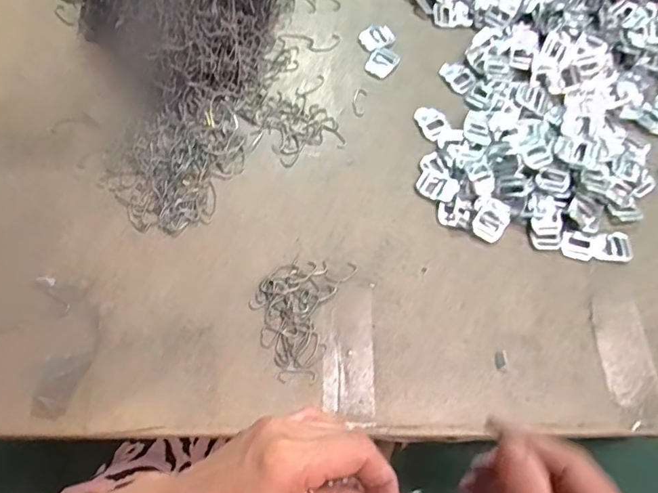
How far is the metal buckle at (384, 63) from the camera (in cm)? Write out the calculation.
Endpoints: (390, 49), (372, 76)
Physical size ≈ 3.6 cm
Size in pixels = √((390 - 372)² + (76 - 49)²) = 32 px
Focal length ≈ 490 px
Depth = focal length × physical size / size in pixels = 490 × 3.6 / 32 = 55.1 cm
